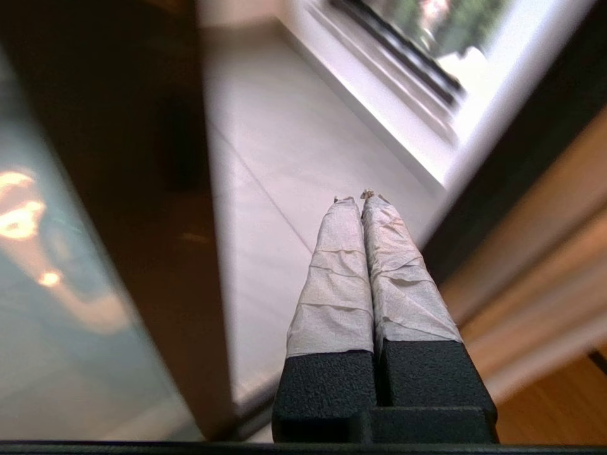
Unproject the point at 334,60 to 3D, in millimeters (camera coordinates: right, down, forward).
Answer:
(142, -765, 1892)

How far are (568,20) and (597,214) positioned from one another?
1.059ft

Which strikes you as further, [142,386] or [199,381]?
[142,386]

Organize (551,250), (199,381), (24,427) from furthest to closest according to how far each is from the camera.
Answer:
(24,427)
(551,250)
(199,381)

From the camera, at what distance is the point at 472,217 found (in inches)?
33.02

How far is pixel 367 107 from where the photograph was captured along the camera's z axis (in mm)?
1826

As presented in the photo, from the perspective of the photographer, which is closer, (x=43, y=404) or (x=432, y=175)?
(x=43, y=404)

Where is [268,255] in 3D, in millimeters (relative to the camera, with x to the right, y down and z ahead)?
(-122, 101, 1446)

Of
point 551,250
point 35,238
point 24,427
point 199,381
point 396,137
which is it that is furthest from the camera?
point 396,137

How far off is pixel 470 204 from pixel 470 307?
0.31 metres

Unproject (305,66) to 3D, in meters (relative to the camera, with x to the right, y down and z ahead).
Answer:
(0.009, -0.810, 2.089)

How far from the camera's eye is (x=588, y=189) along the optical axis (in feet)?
2.10

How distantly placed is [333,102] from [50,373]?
154.3 centimetres

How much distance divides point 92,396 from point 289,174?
1.00 metres

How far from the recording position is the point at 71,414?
1093 mm

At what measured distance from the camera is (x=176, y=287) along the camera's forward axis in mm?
376

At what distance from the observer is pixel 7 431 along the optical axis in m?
1.05

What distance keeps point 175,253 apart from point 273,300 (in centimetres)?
104.1

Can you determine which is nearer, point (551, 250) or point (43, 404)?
point (551, 250)

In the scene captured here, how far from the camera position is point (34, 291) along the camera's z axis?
4.128 feet

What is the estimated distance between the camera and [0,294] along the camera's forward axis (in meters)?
1.24

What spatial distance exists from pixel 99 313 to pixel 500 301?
1.12m

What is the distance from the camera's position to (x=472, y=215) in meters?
0.83
